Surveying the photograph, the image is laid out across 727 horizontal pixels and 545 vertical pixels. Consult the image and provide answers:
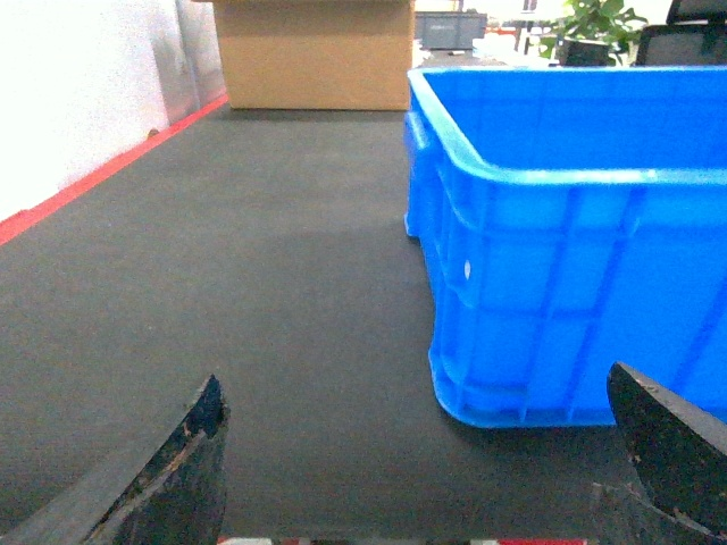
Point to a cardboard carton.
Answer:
[312, 51]

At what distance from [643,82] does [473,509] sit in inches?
18.23

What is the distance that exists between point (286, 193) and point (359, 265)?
238mm

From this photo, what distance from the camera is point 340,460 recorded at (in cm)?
27.8

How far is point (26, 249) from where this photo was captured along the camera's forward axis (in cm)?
51.0

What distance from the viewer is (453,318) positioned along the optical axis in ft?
0.927

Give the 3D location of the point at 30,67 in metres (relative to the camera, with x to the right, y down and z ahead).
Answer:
(-0.477, -0.298, 0.635)

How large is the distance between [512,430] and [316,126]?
870 millimetres

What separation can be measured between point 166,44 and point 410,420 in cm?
108.8

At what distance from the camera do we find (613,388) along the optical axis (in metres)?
0.102

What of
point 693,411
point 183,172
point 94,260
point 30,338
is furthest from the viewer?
point 183,172

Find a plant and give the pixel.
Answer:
(596,23)

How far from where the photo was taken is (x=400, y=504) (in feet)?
0.851

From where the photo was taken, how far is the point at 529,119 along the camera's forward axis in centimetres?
49.7

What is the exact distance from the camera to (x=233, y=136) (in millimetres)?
932

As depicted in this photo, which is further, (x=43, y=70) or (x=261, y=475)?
(x=43, y=70)

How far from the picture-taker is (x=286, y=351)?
0.358 m

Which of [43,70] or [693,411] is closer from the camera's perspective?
[693,411]

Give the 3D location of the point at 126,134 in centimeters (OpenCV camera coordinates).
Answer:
(-47.5, -28.3, 87.8)
